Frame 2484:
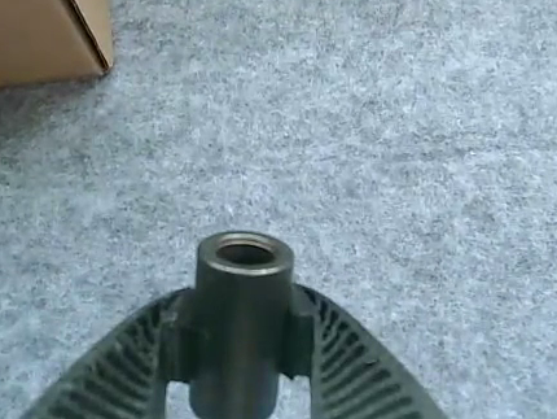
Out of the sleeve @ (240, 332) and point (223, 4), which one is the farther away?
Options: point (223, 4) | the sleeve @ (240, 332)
point (223, 4)
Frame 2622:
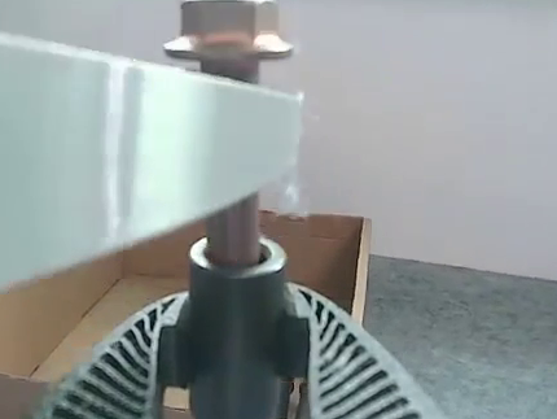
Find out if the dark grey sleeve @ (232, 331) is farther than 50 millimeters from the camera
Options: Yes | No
Yes
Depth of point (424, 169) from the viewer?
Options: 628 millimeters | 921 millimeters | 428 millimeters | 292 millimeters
428 millimeters
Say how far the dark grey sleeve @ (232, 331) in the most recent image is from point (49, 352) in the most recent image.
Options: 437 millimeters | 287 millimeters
287 millimeters
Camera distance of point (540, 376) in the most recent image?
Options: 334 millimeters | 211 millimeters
334 millimeters
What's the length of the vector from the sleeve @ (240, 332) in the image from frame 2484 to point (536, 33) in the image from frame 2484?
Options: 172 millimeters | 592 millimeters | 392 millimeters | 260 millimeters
172 millimeters
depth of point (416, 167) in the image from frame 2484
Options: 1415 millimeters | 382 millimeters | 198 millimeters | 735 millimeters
198 millimeters
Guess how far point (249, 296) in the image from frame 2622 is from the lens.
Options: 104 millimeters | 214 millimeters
104 millimeters
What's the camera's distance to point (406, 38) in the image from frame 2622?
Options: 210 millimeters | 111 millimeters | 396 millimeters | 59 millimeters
396 millimeters
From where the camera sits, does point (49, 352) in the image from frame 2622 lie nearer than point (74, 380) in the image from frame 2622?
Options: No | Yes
No
